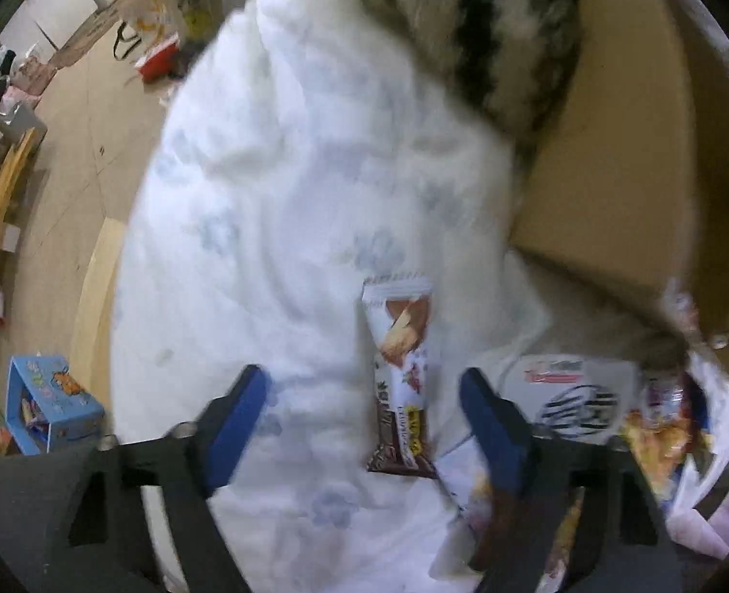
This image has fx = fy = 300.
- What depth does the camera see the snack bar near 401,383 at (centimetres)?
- Estimated at 10.6 centimetres.
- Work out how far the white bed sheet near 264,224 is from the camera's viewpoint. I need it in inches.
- Close to 4.7 inches.
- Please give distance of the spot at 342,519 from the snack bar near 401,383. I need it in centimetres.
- Roughly 7.9 centimetres in a straight line.
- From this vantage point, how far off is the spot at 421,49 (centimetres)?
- Depth: 12.3 centimetres.
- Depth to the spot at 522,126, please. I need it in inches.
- The spot at 522,126 sits about 5.0 inches away.
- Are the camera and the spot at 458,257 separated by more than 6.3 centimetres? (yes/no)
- yes
